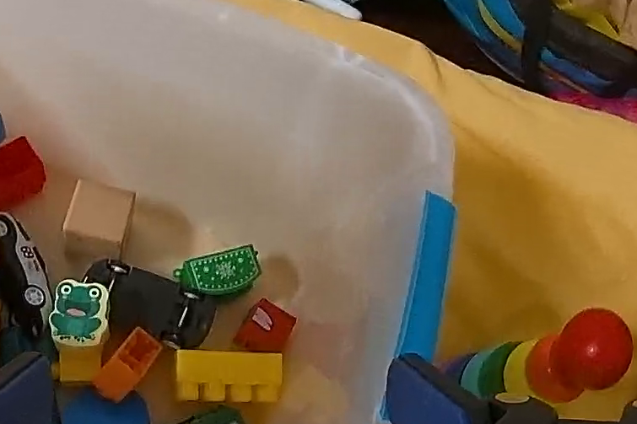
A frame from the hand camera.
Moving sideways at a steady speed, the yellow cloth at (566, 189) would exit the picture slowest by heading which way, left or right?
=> left
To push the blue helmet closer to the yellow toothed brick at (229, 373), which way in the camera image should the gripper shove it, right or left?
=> left
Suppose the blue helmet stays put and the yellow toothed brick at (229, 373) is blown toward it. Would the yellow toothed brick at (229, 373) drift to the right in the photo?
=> yes
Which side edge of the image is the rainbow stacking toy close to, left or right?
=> right
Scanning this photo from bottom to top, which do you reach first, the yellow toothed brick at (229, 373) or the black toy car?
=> the yellow toothed brick
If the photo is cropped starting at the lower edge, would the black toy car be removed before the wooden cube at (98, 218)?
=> yes
